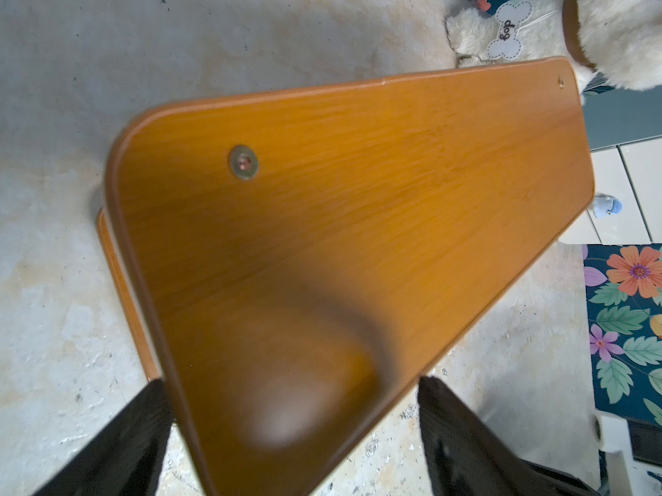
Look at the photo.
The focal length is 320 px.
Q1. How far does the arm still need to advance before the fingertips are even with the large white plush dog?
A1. 0.258 m.

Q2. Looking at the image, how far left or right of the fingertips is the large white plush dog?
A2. Right 0.300 m.

